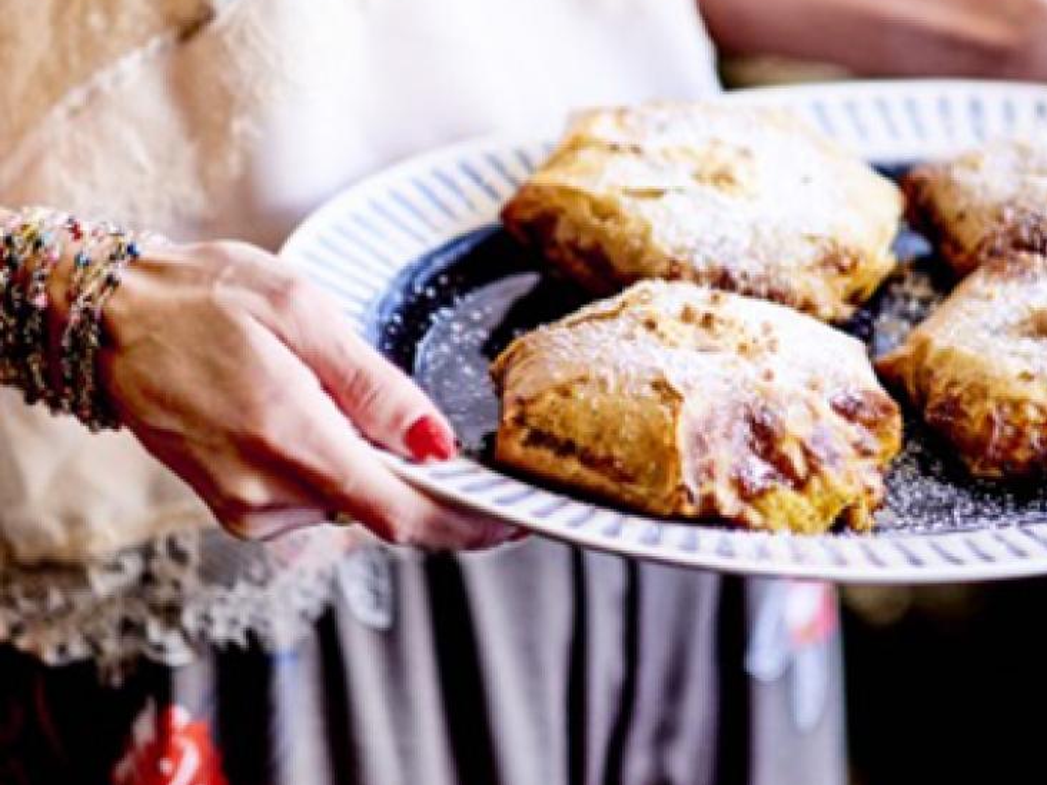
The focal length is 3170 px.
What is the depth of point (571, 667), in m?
1.231
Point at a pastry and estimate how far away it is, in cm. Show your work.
Position in the image: (701, 409)
Opposite edges: (495, 378), (900, 438)
Size in the image = √((900 - 495)² + (438 - 378)²) = 409 px
Physical size ≈ 13.2 cm
Distance = focal length · physical size / size in the image = 3170 · 13.2 / 409 = 102.3 cm
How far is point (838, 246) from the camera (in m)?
1.136
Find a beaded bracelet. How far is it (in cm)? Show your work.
Position in the image: (92, 326)
Opposite edges: (79, 421), (107, 229)
Size in the image = √((107 - 79)² + (421 - 229)²) = 194 px
Physical size ≈ 6.1 cm
Distance = focal length · physical size / size in the image = 3170 · 6.1 / 194 = 99.7 cm
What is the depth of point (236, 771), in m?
1.163
